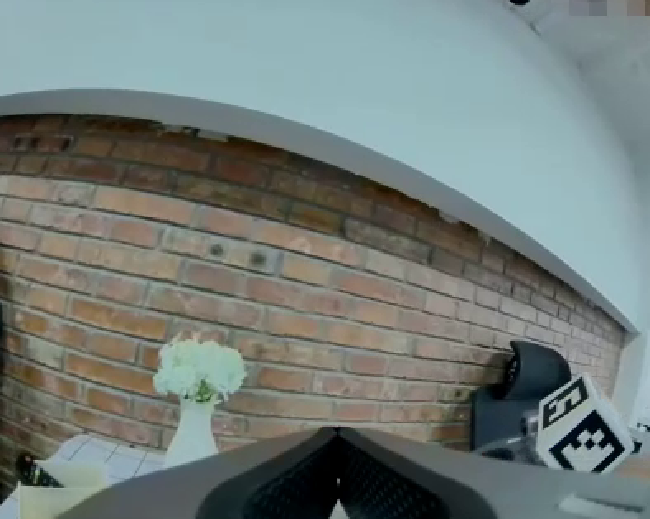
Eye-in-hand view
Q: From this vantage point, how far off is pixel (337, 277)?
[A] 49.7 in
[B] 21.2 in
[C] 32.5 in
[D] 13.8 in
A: B
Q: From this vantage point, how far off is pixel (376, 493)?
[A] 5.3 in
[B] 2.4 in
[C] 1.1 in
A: B
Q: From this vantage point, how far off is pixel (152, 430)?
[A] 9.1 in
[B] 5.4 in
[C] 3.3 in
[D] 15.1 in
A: D
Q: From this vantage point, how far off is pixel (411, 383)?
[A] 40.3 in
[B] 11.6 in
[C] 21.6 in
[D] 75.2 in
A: C
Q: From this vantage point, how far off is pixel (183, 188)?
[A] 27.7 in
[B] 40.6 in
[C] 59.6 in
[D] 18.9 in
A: D
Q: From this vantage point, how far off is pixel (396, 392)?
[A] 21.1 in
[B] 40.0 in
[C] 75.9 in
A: A
